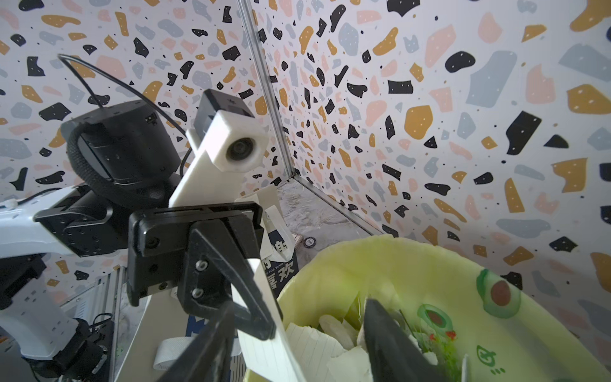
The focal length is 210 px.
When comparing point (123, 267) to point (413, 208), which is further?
point (123, 267)

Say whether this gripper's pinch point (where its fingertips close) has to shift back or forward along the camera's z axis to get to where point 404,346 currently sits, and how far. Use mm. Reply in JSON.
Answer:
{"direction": "back", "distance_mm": 27}

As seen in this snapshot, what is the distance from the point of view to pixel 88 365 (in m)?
0.49

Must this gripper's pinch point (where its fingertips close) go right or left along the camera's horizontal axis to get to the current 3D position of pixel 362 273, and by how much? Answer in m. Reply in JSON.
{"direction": "right", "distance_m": 0.076}

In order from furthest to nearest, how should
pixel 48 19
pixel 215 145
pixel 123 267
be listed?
pixel 123 267 → pixel 48 19 → pixel 215 145

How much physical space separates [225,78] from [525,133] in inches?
30.63

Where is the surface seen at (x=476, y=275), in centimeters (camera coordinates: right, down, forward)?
(17.4, 8.0, 21.2)

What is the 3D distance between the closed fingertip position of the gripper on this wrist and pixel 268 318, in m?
0.03

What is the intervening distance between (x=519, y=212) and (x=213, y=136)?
0.46m

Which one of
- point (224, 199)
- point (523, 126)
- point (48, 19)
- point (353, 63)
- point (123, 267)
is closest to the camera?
point (224, 199)

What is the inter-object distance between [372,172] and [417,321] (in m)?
0.35

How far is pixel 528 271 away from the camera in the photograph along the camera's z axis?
1.199ft

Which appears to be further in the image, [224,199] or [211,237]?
[224,199]

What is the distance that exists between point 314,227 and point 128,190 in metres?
0.58

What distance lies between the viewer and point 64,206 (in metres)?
0.22

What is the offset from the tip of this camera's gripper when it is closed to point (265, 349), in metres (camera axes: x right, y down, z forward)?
(-0.020, 0.033, 0.024)

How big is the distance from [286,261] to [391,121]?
1.212 ft

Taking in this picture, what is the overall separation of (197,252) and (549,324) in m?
0.28

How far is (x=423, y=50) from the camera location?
34.8 centimetres

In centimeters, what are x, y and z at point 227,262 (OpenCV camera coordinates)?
(-4.4, 4.0, 12.8)

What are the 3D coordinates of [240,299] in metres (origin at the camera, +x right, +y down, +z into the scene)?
(-0.037, 0.062, 0.129)

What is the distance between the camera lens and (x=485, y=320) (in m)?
0.21

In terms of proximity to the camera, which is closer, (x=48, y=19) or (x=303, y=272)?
(x=303, y=272)

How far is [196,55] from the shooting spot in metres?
0.67

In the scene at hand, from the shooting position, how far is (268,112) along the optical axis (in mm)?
860

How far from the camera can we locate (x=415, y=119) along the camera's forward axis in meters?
0.41

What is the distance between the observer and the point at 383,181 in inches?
21.96
